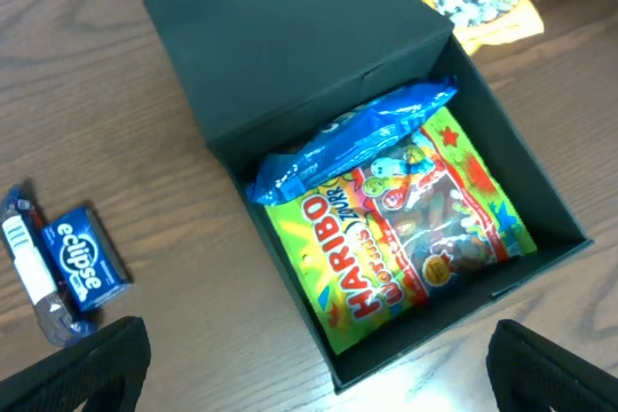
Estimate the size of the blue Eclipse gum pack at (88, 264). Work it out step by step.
Real size ~ 7.9 cm
Edges: (64, 216), (107, 300)
Size in the image = sqrt((107 - 64)**2 + (300 - 216)**2) = 94 px
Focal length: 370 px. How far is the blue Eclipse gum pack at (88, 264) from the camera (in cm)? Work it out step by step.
Distance from the camera = focal length * real size / size in the image = 370 * 7.9 / 94 = 31.1 cm
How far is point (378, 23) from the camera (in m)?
0.289
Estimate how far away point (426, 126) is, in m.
0.316
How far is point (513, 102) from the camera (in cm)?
34.8
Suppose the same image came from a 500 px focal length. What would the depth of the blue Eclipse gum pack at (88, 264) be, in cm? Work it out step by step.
Distance from the camera = focal length * real size / size in the image = 500 * 7.9 / 94 = 42.0 cm
